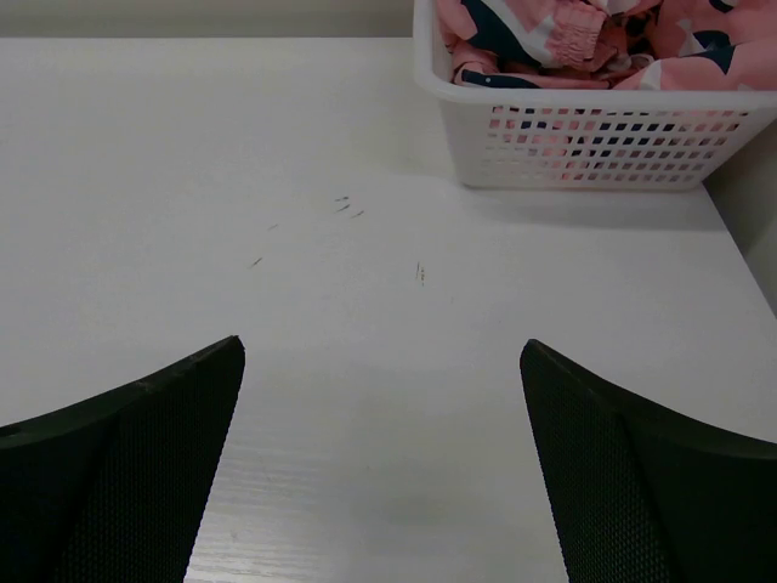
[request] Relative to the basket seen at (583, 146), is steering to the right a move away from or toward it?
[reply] toward
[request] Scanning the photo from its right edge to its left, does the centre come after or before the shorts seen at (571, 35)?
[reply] after
